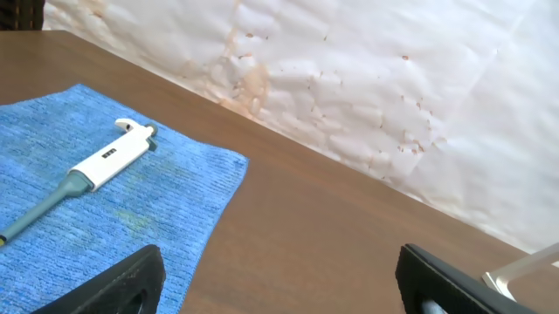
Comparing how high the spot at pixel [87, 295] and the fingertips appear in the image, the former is lower.
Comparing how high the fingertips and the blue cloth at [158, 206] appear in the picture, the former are lower.
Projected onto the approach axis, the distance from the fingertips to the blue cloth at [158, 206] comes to 18 centimeters.
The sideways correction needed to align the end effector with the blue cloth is 14 centimeters left.
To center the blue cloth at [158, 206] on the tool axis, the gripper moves 14 centimeters left and 11 centimeters down.
